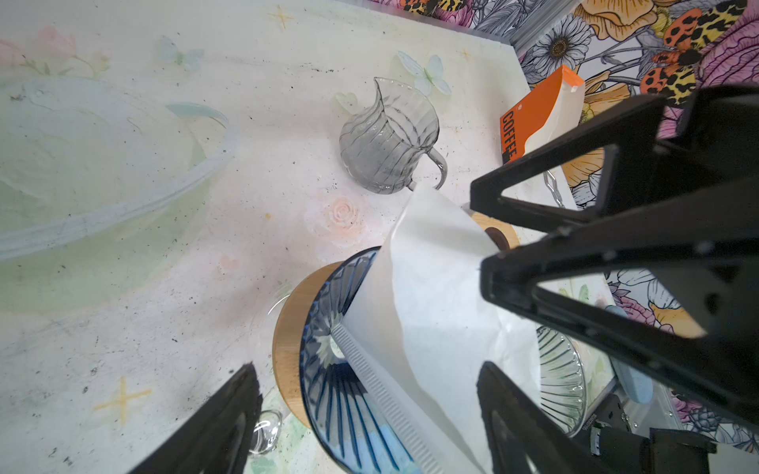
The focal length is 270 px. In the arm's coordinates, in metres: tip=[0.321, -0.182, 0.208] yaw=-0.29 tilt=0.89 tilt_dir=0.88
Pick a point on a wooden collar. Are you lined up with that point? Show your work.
Wooden collar: pixel (288, 328)
Where the gripper would land if lowered vertically: (280, 348)
Error right in the picture: about -0.017 m, after correcting for the viewing angle (in raw pixels, the point is right of the landing spot)
Error up in the picture: about 0.017 m
Picture right, in the arm's axes = (cos(yaw), sin(yaw)) = (cos(-0.29), sin(-0.29)) = (0.958, -0.286)
Picture up, in the arm's axes = (-sin(yaw), cos(yaw)) = (0.286, 0.958)
Move = error right * picture right + error up * picture up = -0.017 * (0.958, -0.286) + 0.017 * (0.286, 0.958) = (-0.011, 0.021) m
Target = tip + move = (0.321, -0.182) + (-0.011, 0.021) = (0.310, -0.161) m
Distance to move = sqrt((-0.011)^2 + 0.021^2) = 0.024 m
Lined up (within 0.02 m)? 0.024 >= 0.02, so no
